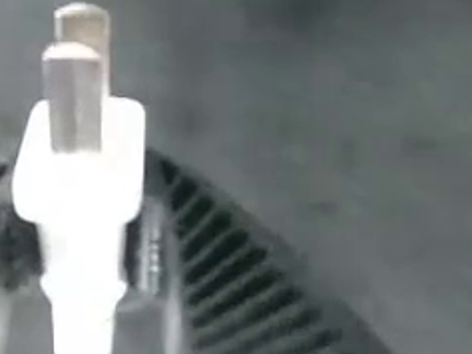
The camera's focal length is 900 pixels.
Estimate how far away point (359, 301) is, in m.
0.148
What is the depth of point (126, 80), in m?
0.147
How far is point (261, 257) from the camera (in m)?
0.106
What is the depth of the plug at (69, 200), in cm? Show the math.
Physical span ≈ 1.6 cm
Opposite edges: (12, 190), (137, 213)
Span in the image = √((137 - 12)² + (213 - 190)²) = 127 px
Distance from the camera = focal length × physical span / span in the image = 900 × 1.6 / 127 = 11.3 cm
